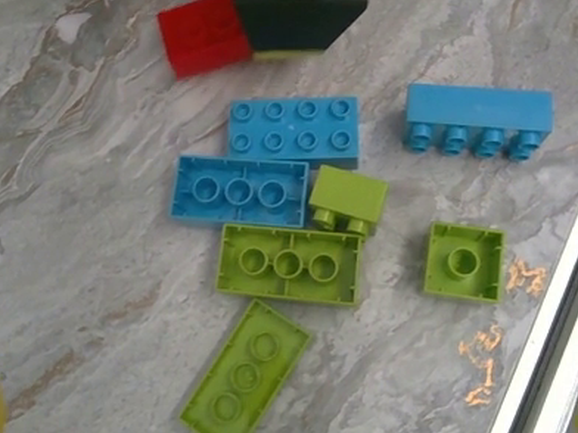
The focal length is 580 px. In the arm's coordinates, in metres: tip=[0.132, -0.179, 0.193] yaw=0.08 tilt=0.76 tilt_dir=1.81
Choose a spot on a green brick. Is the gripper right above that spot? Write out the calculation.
Green brick: at (266, 261)
Spot straight below the gripper: (344, 375)
Gap right in the picture ≈ -0.033 m
Gap up in the picture ≈ 0.050 m
Picture right, in the arm's axes = (cos(yaw), sin(yaw)) = (cos(0.08), sin(0.08)) = (0.997, 0.080)
Picture up, in the arm's axes = (-sin(yaw), cos(yaw)) = (-0.080, 0.997)
Move = gap right · picture right + gap up · picture up = -0.033 · (0.997, 0.080) + 0.050 · (-0.080, 0.997) = (-0.037, 0.047) m
New position = tip + move = (0.132, -0.179) + (-0.037, 0.047) = (0.095, -0.132) m
Distance to move = √((-0.037)² + 0.047²) = 0.060 m
Lined up (within 0.02 m)? 0.060 ≥ 0.02, so no
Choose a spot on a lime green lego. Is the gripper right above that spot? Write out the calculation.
Lime green lego: at (263, 349)
Spot straight below the gripper: (344, 375)
Gap right in the picture ≈ -0.036 m
Gap up in the picture ≈ 0.011 m
Picture right, in the arm's axes = (cos(yaw), sin(yaw)) = (cos(0.08), sin(0.08)) = (0.997, 0.080)
Picture up, in the arm's axes = (-sin(yaw), cos(yaw)) = (-0.080, 0.997)
Move = gap right · picture right + gap up · picture up = -0.036 · (0.997, 0.080) + 0.011 · (-0.080, 0.997) = (-0.037, 0.008) m
New position = tip + move = (0.132, -0.179) + (-0.037, 0.008) = (0.095, -0.171) m
Distance to move = √((-0.037)² + 0.008²) = 0.038 m
Lined up (within 0.02 m)? 0.038 ≥ 0.02, so no
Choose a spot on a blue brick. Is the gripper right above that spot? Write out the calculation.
Blue brick: at (488, 121)
Spot straight below the gripper: (344, 375)
Gap right in the picture ≈ 0.069 m
Gap up in the picture ≈ 0.109 m
Picture right, in the arm's axes = (cos(yaw), sin(yaw)) = (cos(0.08), sin(0.08)) = (0.997, 0.080)
Picture up, in the arm's axes = (-sin(yaw), cos(yaw)) = (-0.080, 0.997)
Move = gap right · picture right + gap up · picture up = 0.069 · (0.997, 0.080) + 0.109 · (-0.080, 0.997) = (0.060, 0.114) m
New position = tip + move = (0.132, -0.179) + (0.060, 0.114) = (0.192, -0.065) m
Distance to move = √(0.060² + 0.114²) = 0.129 m
Lined up (within 0.02 m)? 0.129 ≥ 0.02, so no
